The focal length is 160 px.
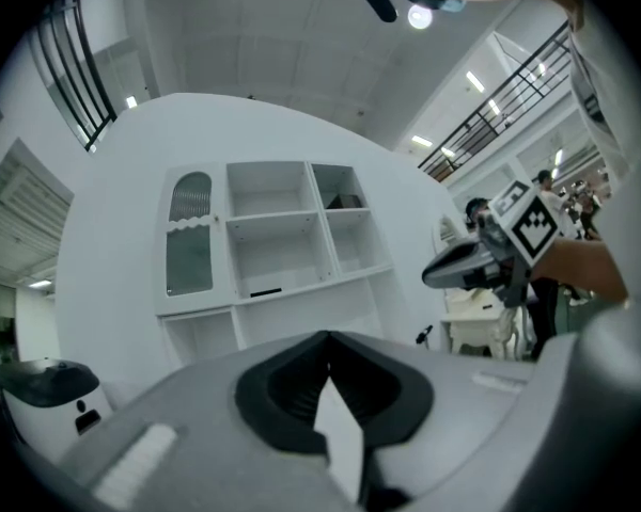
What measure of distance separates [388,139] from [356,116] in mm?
1176

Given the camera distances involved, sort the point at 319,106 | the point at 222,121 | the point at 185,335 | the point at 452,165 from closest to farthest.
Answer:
the point at 185,335 < the point at 222,121 < the point at 452,165 < the point at 319,106

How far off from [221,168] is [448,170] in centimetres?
476.8

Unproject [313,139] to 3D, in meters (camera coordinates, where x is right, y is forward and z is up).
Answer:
(-0.060, 1.223, 1.022)

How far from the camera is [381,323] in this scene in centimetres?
91.2

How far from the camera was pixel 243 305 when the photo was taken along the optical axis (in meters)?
0.633

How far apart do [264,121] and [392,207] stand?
135.9 cm

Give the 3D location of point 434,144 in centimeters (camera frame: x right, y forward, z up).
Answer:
(418.3, 447.8, 409.4)

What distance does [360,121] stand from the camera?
13.184ft

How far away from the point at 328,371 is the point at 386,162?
72.46 inches

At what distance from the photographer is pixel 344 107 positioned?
349.4cm

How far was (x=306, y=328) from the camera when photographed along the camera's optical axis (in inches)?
31.18

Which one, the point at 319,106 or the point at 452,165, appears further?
the point at 319,106

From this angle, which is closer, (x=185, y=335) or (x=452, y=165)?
(x=185, y=335)

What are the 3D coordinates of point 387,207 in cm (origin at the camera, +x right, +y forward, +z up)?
(54.3, 122.8, 39.5)

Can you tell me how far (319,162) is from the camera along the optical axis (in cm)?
82.7

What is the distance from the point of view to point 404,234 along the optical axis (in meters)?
1.208

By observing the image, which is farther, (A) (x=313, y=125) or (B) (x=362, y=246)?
(A) (x=313, y=125)

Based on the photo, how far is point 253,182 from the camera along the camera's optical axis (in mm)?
842

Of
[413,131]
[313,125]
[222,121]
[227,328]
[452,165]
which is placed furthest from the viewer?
[413,131]

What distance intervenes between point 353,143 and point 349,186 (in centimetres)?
82.7

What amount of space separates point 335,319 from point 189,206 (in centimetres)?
89.4

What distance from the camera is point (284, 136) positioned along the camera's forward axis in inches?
44.61
